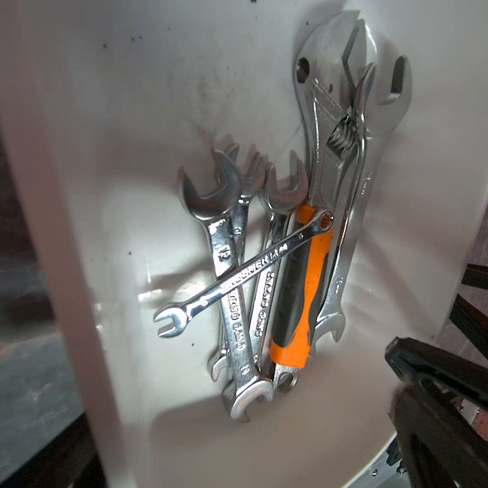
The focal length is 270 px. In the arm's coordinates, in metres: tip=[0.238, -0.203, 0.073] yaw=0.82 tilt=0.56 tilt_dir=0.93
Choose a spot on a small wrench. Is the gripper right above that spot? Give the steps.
Small wrench: at (242, 274)
Going straight down, the gripper lands at: (206, 312)
Offset right in the picture ≈ 0.017 m
Offset up in the picture ≈ 0.020 m
Picture right, in the arm's axes = (cos(yaw), sin(yaw)) = (cos(0.82), sin(0.82)) = (0.682, 0.731)
Picture up, in the arm's axes = (-sin(yaw), cos(yaw)) = (-0.731, 0.682)
Move = offset right * picture right + offset up * picture up = 0.017 * (0.682, 0.731) + 0.020 * (-0.731, 0.682) = (-0.003, 0.026) m
New position = tip + move = (0.238, -0.203) + (-0.003, 0.026) = (0.235, -0.177) m
Distance to move = sqrt((-0.003)^2 + 0.026^2) = 0.026 m
Lined up (within 0.02 m)? 0.026 >= 0.02, so no
